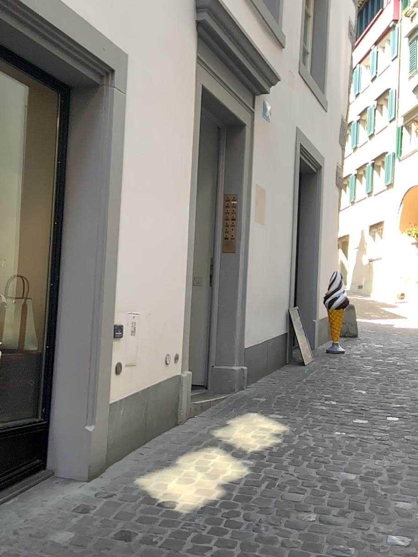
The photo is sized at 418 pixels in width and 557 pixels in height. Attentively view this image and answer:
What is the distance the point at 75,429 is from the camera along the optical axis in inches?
150

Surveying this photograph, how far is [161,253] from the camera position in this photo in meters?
4.58

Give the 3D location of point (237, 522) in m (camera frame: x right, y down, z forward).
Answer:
(0.12, 1.07, 3.24)

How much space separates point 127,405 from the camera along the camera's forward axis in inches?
167

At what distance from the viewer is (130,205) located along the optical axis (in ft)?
13.5

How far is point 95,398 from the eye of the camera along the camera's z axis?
12.6 feet

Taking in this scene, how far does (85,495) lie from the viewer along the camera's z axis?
3529 mm

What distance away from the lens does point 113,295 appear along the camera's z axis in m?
3.96

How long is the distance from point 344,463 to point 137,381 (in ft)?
4.20

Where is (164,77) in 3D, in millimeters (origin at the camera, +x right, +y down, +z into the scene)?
(-276, -1257, 4617)

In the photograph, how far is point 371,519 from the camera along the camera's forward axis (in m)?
3.32

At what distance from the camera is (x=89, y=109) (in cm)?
391

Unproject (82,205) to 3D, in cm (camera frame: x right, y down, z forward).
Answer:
(-67, -38, 388)
